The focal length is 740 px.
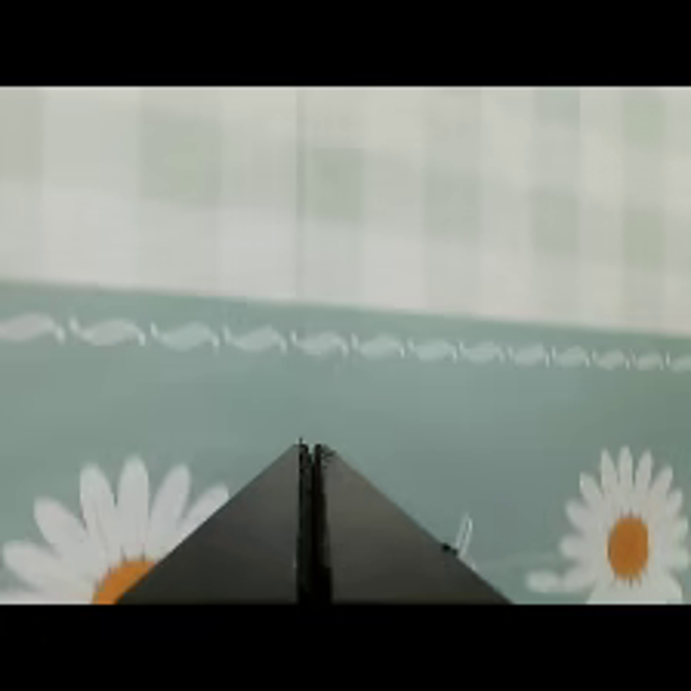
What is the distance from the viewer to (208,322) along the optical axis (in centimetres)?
34.1

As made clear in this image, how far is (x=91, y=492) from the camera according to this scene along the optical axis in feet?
1.031

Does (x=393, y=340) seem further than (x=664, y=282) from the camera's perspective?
No

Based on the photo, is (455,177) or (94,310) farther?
(455,177)

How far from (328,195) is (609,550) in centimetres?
27.8

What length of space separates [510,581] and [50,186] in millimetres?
317

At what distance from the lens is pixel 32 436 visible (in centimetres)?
30.4

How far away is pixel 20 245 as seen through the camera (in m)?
0.302

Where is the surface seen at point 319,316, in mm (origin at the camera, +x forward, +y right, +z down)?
(367, -1, -20)

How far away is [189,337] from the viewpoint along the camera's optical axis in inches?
13.24

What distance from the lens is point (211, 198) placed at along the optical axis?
34.1cm

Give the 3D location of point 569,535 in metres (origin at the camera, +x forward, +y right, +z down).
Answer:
(0.441, 0.147, 0.106)

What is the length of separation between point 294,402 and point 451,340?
3.96 inches

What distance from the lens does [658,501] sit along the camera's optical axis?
0.478m

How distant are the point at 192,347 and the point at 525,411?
0.665ft

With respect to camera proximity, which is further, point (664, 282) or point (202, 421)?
point (664, 282)

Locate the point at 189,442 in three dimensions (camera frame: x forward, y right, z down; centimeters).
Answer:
(33.6, -6.0, 3.9)

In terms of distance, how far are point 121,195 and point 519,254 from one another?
0.229 metres

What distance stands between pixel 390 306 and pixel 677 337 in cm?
22.6

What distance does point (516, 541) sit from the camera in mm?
423

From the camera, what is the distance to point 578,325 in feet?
1.478
